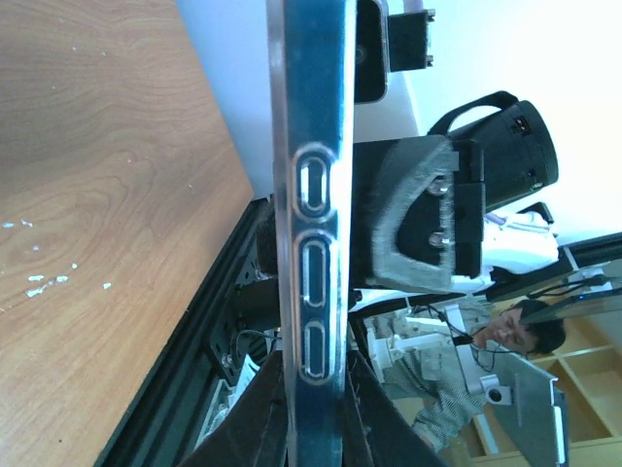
What's the distance from my viewpoint to pixel (81,429)?
(A) 14.8cm (B) 23.8cm (C) 38.2cm
(B)
Tell me the distance from the camera to pixel (318,219).
(A) 6.1cm (B) 10.9cm (C) 19.5cm (D) 34.9cm
(A)
Which is the more faraway one, pixel (597,221) or pixel (466,245)?
(A) pixel (597,221) (B) pixel (466,245)
(A)
From the camera's point of view, is pixel (470,213) or pixel (135,412) farther away?
(A) pixel (470,213) (B) pixel (135,412)
(B)
Give me the depth of pixel (70,310).
(A) 25.4cm (B) 13.0cm
(A)
What's the 3D distance pixel (318,219) to pixel (470,213)?
(A) 13.4cm (B) 7.2cm
(A)
